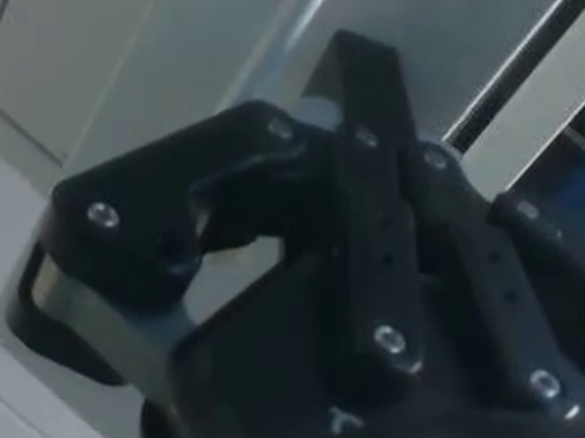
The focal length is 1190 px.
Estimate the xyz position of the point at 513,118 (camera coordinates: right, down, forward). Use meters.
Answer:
(0.062, -0.028, 0.347)

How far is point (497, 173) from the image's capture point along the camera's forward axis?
0.36m

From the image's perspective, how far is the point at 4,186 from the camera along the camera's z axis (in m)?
1.28

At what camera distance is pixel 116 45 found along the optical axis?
0.40 m

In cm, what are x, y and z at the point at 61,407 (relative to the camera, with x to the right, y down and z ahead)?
(-23.9, 19.6, 121.5)

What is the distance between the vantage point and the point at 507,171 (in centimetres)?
35.4

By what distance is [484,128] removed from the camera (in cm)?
35.4

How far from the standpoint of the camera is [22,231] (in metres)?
1.27

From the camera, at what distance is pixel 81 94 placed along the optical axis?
413 mm

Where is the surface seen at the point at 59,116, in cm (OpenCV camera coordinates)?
(-8.3, -3.7, 42.2)

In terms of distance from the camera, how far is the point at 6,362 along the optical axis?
4.010 ft

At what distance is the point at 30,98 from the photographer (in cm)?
42.4
